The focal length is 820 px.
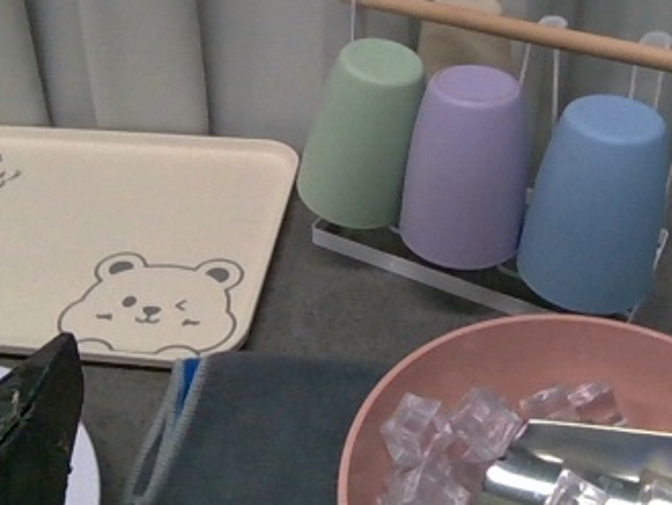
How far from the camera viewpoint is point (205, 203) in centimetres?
65.1

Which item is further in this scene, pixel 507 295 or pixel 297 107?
pixel 297 107

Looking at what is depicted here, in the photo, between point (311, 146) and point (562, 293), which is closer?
point (562, 293)

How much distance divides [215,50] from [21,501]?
637mm

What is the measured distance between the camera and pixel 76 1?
65.4cm

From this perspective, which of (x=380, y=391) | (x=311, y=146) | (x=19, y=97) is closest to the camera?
(x=380, y=391)

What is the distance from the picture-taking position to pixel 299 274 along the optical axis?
0.586 meters

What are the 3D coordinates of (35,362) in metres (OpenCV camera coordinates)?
(-0.034, 0.012, 0.092)

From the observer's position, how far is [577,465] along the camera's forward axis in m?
0.334

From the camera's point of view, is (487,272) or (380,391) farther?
(487,272)

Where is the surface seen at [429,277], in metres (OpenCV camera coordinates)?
(0.064, 0.016, 0.565)

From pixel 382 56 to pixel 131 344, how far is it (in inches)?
9.41

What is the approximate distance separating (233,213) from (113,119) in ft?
0.544

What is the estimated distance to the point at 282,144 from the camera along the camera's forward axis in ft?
2.355

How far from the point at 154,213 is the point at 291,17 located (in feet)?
0.628

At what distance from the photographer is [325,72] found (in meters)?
0.666

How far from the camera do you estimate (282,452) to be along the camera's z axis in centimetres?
43.2

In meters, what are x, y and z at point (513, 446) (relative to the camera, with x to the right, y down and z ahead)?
(0.074, 0.080, 0.347)

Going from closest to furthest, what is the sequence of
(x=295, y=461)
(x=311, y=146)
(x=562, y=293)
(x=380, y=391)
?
(x=380, y=391), (x=295, y=461), (x=562, y=293), (x=311, y=146)

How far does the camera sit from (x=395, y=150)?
1.621ft

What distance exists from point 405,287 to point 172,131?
0.284 m

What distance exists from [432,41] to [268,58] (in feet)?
0.541

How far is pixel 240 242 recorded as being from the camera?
605mm
